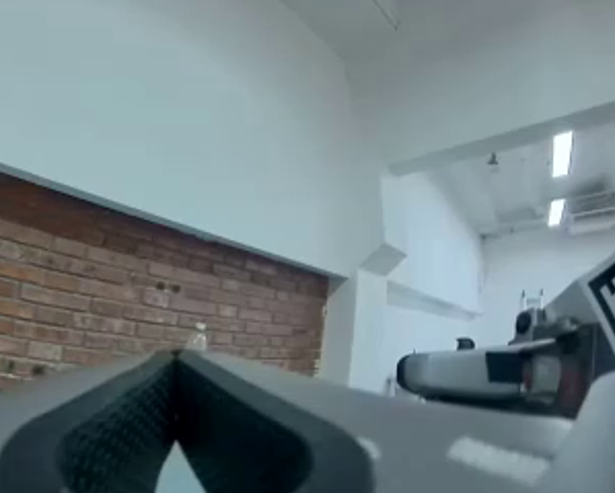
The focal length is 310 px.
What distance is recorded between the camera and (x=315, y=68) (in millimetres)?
1845

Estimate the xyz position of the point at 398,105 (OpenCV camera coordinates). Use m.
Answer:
(0.617, -0.864, 1.969)

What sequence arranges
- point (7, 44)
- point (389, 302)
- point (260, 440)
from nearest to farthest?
point (260, 440)
point (7, 44)
point (389, 302)

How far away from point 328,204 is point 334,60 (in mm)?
1149

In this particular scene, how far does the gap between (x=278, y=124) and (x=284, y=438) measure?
1515mm

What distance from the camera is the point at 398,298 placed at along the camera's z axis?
270.8 cm

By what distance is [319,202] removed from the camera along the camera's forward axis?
5.447 ft

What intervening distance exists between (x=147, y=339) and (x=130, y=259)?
0.29 metres

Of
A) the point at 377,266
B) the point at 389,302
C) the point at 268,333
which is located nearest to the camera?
the point at 268,333

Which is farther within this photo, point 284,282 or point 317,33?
point 317,33

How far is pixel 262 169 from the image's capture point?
131.5 cm

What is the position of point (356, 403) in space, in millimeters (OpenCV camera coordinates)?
(15, 43, 87)

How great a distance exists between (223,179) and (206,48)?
59.5 centimetres

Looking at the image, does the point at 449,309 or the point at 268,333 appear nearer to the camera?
the point at 268,333

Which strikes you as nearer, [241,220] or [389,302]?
[241,220]

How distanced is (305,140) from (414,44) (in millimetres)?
1150

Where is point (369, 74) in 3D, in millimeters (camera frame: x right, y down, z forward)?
(505, -1183, 2129)

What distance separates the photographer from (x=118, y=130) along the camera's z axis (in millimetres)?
777

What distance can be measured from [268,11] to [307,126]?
0.74 meters

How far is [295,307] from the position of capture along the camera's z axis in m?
1.65

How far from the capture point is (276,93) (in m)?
1.47

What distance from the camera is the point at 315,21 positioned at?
73.47 inches

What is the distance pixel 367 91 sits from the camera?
6.947ft
